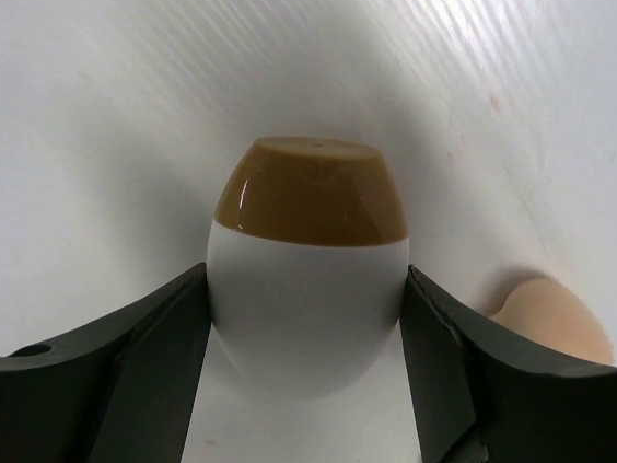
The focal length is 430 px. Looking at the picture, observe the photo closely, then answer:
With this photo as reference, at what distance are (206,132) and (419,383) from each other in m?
0.101

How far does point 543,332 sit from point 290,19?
12.9cm

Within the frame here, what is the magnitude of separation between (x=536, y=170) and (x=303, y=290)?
0.284 feet

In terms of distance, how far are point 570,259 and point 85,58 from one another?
17.8 cm

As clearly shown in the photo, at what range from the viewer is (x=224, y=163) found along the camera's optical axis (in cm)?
14.7

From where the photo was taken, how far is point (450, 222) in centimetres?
14.9

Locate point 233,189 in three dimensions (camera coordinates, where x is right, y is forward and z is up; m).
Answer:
(-0.022, 0.125, 0.012)

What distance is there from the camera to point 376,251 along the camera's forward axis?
0.122 metres

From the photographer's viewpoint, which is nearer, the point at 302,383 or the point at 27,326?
the point at 302,383

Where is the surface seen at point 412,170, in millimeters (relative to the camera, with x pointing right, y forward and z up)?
(35, 141, 20)

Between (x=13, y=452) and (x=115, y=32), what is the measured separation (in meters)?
0.116

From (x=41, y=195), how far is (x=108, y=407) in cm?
11.2

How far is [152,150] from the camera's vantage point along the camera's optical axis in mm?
147

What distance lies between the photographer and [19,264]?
0.174m

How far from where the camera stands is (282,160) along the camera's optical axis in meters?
0.117

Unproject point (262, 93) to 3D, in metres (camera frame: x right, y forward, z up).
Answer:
(-0.015, 0.135, 0.043)

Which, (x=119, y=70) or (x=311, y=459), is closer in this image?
(x=119, y=70)

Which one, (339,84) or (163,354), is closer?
(163,354)

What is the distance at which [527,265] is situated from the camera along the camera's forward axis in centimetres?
15.4

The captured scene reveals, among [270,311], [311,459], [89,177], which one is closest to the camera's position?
[270,311]

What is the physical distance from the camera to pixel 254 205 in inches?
4.71

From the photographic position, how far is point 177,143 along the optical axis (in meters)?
0.145

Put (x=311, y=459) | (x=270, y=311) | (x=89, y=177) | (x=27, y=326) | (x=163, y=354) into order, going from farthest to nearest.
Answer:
(x=311, y=459), (x=27, y=326), (x=89, y=177), (x=270, y=311), (x=163, y=354)
